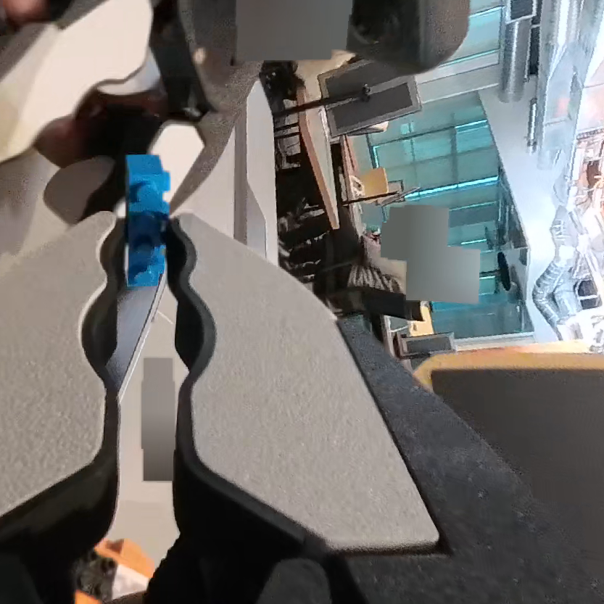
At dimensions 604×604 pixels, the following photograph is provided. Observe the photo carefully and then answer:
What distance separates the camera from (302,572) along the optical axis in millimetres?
65

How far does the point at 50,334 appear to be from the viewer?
0.084 m

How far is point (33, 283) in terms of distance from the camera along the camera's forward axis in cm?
9.3

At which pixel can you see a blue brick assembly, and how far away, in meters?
(145, 223), 0.126 meters

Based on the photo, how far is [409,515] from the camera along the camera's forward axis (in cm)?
7.5

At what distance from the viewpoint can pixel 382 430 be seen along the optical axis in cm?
8.4

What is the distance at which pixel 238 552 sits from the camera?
7.4cm

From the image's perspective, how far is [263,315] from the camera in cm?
9.9
